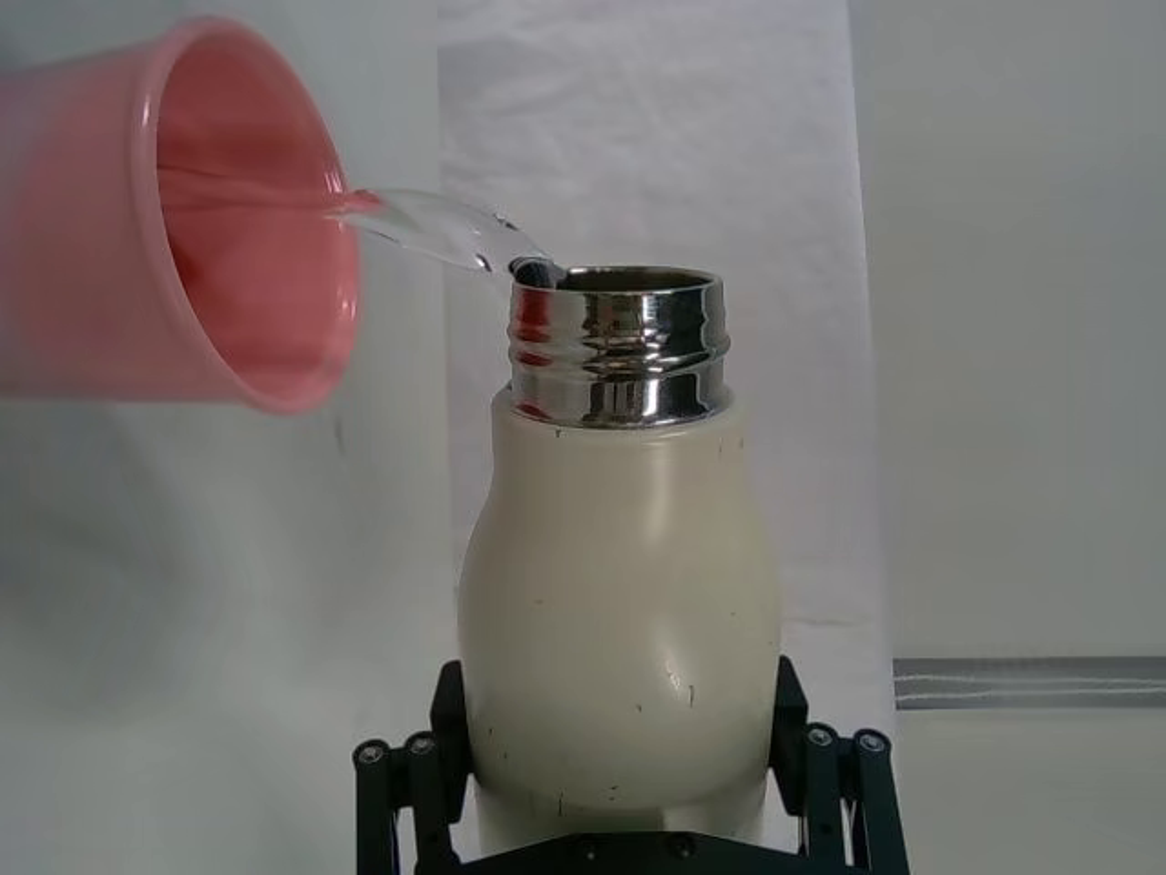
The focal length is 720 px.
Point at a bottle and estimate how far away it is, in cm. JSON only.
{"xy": [622, 615], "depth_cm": 12.9}
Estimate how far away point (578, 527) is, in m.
0.129
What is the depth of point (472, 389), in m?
0.562
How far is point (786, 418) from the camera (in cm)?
53.4
